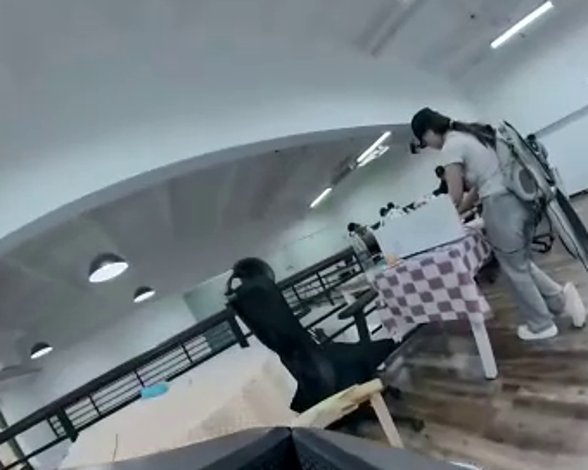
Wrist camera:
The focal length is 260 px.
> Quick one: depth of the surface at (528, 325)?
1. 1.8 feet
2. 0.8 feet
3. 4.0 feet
3.
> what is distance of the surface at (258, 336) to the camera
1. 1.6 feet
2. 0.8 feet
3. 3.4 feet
3.
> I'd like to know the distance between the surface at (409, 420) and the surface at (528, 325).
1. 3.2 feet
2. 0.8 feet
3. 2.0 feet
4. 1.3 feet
1.
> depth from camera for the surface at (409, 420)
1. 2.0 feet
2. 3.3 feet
2.
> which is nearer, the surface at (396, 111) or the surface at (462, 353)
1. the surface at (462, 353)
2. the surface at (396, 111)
1.
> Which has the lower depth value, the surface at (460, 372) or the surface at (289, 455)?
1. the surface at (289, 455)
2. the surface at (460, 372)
1.
